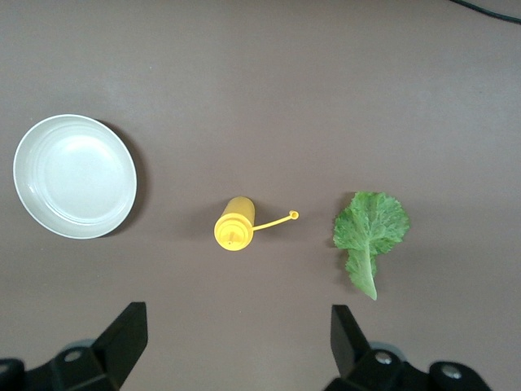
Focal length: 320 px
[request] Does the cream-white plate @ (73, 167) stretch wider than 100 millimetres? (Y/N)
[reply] Y
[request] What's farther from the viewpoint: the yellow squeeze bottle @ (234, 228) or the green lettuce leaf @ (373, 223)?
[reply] green lettuce leaf
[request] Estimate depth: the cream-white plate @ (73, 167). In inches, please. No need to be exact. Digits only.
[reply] 20
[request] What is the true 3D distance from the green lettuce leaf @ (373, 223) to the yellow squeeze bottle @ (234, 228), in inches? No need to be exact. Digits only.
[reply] 10
